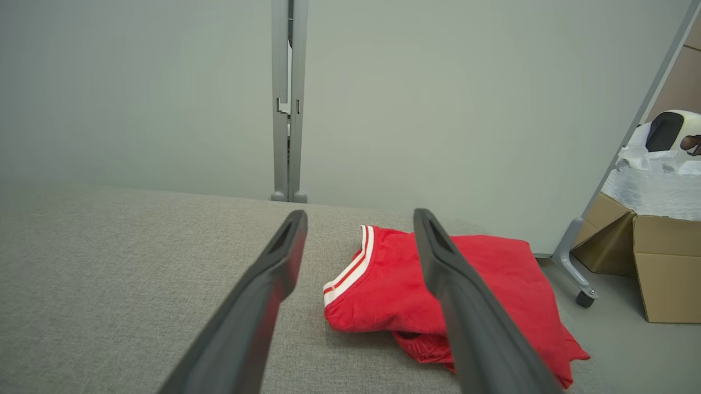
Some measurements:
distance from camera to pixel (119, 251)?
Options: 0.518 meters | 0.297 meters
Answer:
0.297 meters
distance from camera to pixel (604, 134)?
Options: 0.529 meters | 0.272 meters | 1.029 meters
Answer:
0.529 meters
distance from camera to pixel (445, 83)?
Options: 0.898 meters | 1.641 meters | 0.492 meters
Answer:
0.492 meters
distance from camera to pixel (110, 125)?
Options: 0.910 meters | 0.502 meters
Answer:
0.502 meters
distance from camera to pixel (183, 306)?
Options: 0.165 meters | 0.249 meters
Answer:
0.249 meters
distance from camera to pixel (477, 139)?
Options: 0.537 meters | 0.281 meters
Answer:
0.537 meters
